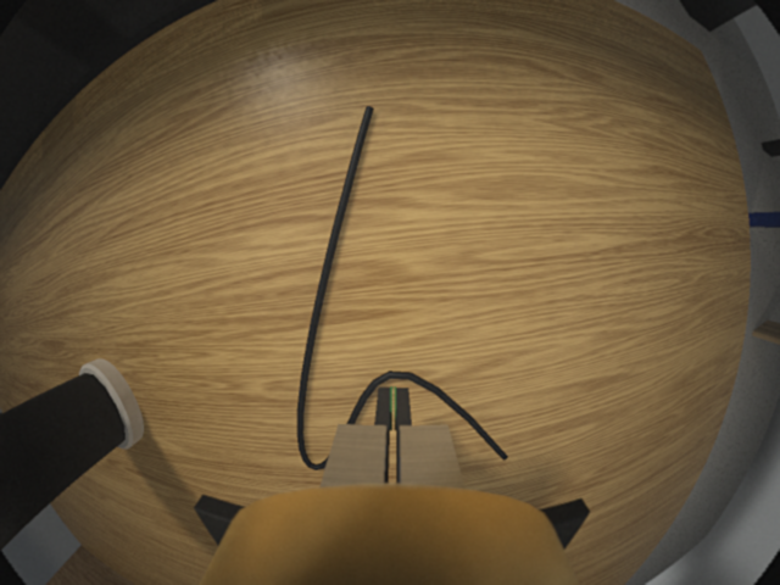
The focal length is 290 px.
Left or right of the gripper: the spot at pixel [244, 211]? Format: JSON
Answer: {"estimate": "left"}
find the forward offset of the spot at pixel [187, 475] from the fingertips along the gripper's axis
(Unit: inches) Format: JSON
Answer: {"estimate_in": 1.5}
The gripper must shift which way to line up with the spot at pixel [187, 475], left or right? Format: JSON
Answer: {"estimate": "left"}
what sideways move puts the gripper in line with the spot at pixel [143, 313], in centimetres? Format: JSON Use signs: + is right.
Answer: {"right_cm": -19.1}
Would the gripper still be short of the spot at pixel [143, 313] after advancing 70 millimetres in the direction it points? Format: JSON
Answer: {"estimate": false}
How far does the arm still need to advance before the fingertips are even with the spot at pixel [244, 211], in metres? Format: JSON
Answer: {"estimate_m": 0.050}
